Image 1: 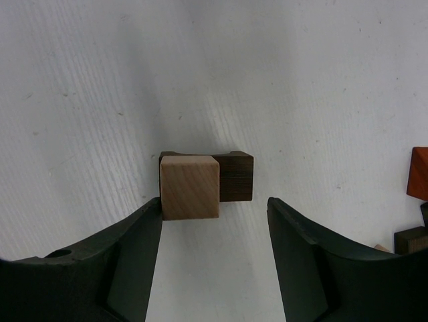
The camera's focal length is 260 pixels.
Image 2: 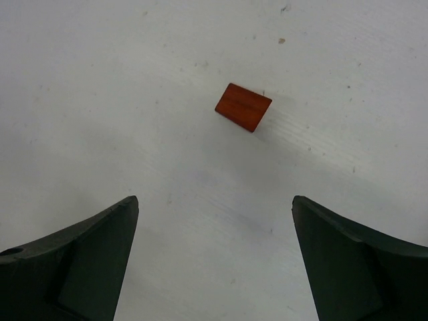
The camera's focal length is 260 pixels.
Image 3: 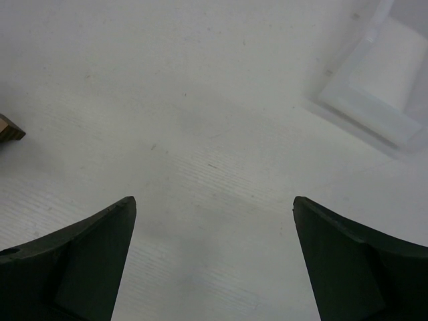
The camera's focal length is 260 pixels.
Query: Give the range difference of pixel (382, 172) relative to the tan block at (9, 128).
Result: Around 68 millimeters deeper.
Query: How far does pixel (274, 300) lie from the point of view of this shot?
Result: Maybe 255 millimeters.
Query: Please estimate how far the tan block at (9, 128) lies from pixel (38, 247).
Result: Around 205 millimeters.
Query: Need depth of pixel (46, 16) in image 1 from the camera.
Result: Approximately 159 millimeters.
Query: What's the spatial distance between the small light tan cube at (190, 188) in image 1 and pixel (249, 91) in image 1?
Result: About 91 millimeters, straight-line.
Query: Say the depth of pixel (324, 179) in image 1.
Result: About 207 millimeters from the camera.
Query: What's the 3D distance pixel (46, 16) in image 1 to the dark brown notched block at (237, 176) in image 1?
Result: My estimate is 153 millimeters.
